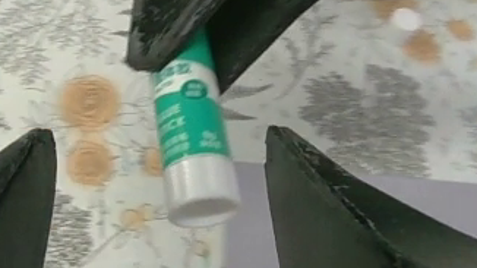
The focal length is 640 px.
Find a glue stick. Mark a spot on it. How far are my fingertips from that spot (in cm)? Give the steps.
Where the fingertips would meet: pixel (159, 142), depth ≈ 14.9 cm
Glue stick: pixel (201, 180), depth ≈ 15.9 cm
Forward = object depth - fingertip depth = 15.9 - 14.9 = 1.0 cm
Right of the fingertips ≈ 1.0 cm
Down from the fingertips ≈ 1.1 cm
Distance = sqrt(forward^2 + right^2 + down^2) = sqrt(1.0^2 + 1.0^2 + 1.1^2) = 1.8 cm
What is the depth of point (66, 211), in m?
0.36
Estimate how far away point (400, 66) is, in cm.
44.0
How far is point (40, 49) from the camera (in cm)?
41.8
